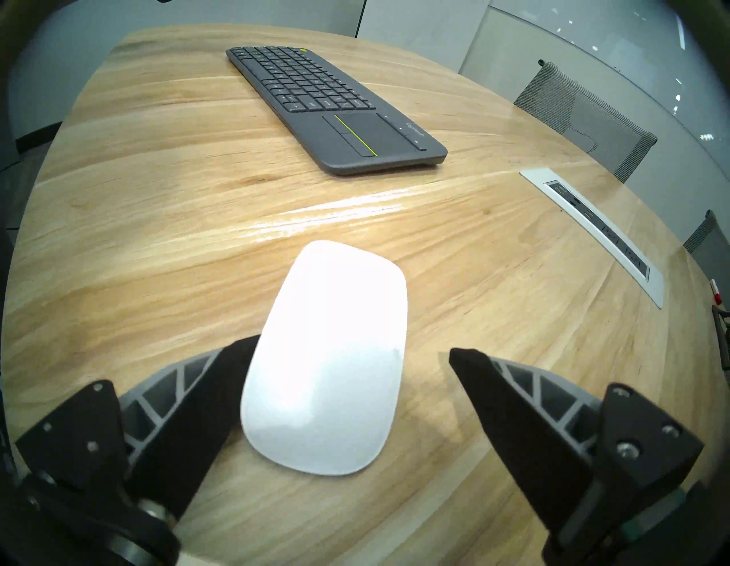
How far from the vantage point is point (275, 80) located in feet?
0.934

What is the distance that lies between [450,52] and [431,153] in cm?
274.2

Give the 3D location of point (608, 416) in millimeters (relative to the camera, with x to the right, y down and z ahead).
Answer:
(56, 32, 51)

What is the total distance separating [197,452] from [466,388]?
0.292 ft

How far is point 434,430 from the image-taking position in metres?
0.114

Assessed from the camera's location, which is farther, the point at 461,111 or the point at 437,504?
the point at 461,111

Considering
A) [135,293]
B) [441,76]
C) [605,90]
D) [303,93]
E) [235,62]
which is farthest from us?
[605,90]

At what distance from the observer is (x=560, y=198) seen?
34.3 cm

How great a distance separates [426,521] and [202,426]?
8.7 cm

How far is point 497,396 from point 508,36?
3.228 meters

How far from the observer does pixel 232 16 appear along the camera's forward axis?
1.373 metres

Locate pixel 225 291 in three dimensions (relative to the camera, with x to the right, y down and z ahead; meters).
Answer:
(-0.064, 0.007, 0.128)

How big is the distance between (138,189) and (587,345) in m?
0.318

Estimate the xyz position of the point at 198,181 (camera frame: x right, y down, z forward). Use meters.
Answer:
(-0.106, -0.062, 0.171)

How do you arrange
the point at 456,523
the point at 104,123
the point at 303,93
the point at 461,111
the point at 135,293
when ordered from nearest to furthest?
1. the point at 456,523
2. the point at 135,293
3. the point at 104,123
4. the point at 303,93
5. the point at 461,111

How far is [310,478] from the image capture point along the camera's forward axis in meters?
0.089

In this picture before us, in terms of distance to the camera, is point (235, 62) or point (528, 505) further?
point (235, 62)

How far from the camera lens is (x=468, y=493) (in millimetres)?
99

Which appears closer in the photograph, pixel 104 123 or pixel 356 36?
pixel 104 123

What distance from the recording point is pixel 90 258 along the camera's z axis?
0.380 feet

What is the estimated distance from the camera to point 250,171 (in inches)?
7.57

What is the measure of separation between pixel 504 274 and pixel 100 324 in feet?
0.782

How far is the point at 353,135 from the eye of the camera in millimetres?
241
